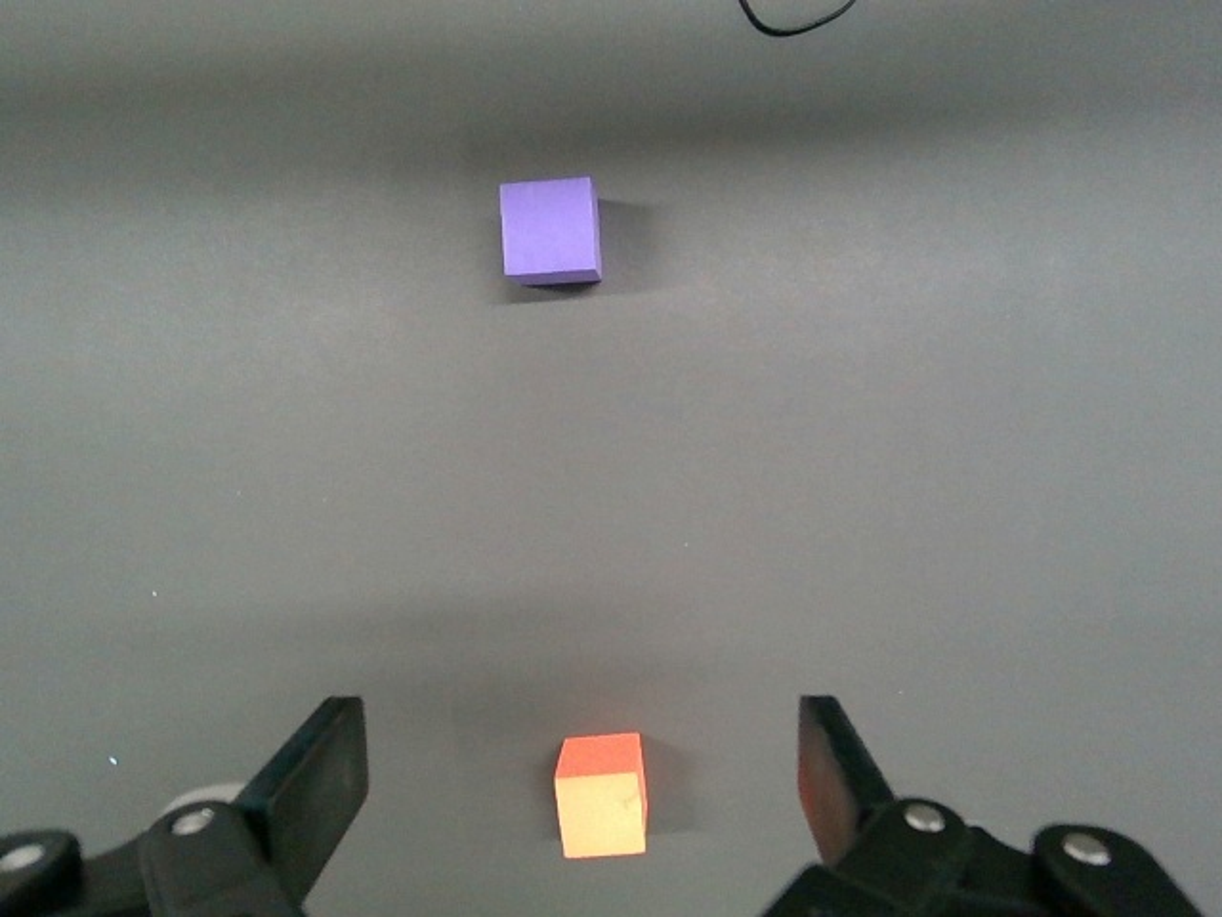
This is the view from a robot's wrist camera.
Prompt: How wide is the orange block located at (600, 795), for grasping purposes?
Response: 6.5 centimeters

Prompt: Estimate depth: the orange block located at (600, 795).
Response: 52.9 centimeters

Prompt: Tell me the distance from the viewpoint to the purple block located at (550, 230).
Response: 48.8 centimeters

